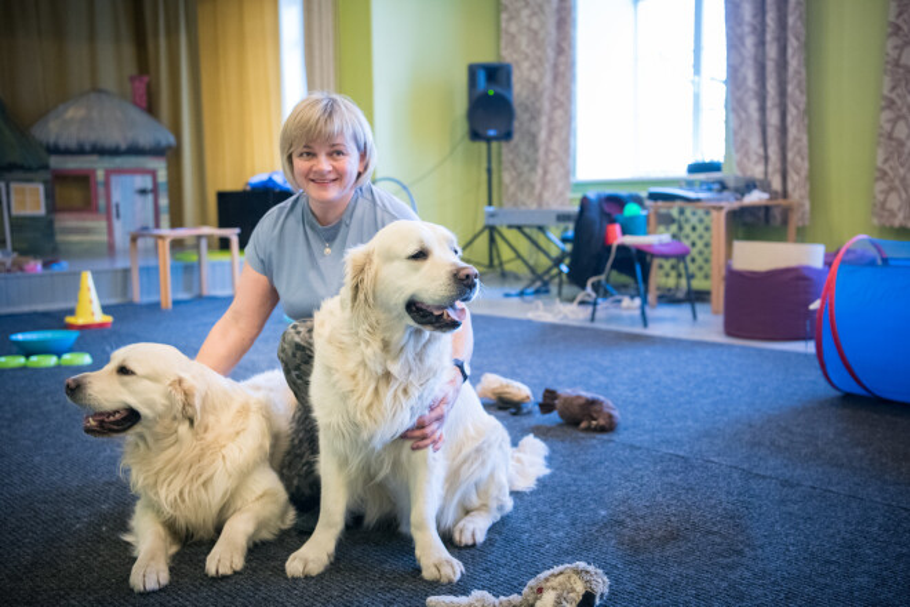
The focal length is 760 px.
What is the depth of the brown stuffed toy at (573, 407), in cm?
253.3
